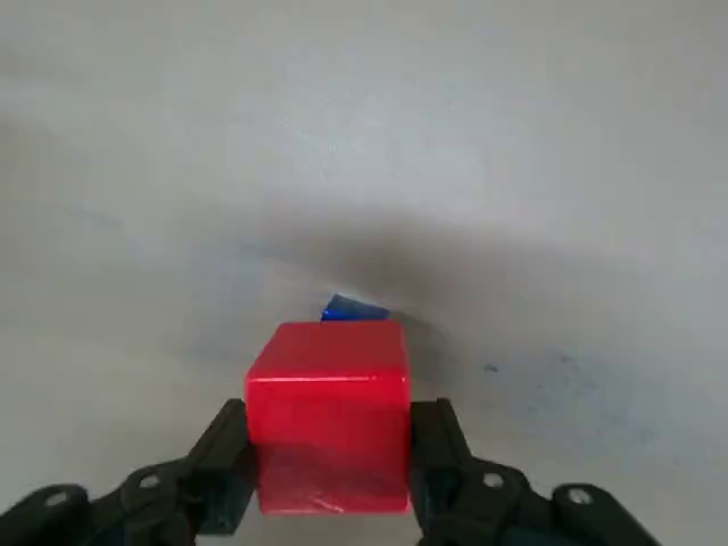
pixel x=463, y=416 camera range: 24.7cm
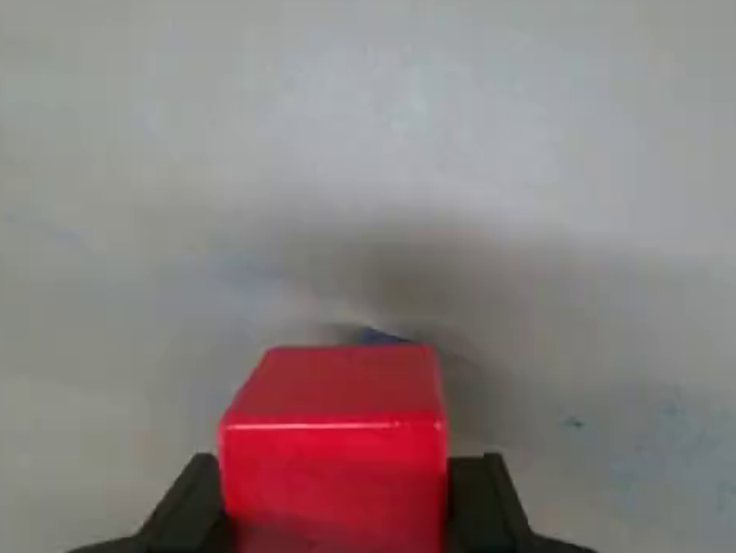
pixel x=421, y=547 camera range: 11.9cm
